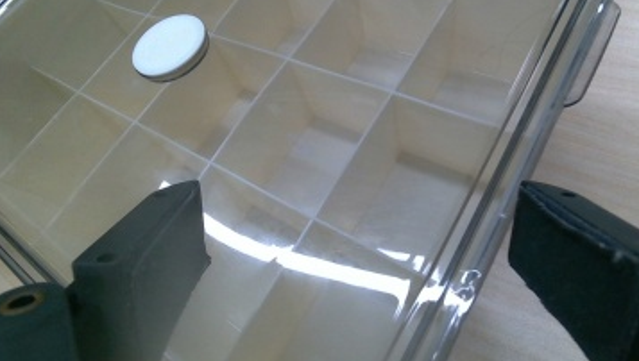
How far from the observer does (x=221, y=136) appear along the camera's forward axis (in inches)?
9.42

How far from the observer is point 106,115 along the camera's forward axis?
8.59 inches

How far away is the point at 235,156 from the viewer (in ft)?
0.60

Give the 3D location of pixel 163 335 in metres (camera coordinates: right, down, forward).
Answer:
(-0.030, 0.030, 0.075)

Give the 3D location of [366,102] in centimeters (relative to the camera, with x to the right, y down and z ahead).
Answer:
(2.2, -3.6, 18.0)

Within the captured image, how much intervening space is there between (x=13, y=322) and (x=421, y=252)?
0.15 meters

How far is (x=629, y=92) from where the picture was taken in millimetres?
188

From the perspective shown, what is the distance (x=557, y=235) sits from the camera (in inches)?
3.04

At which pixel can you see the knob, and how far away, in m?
[169,47], 0.164 m

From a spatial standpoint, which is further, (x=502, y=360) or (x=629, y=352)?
(x=502, y=360)

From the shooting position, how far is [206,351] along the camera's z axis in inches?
7.27

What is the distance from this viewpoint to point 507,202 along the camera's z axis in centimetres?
9.5

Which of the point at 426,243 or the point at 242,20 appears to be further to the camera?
the point at 242,20

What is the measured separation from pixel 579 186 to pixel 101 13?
303 mm

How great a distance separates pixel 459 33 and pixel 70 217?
8.29 inches

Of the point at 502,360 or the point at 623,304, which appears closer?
the point at 623,304

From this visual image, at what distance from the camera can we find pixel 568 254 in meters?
0.07

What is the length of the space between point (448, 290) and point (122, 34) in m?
0.28
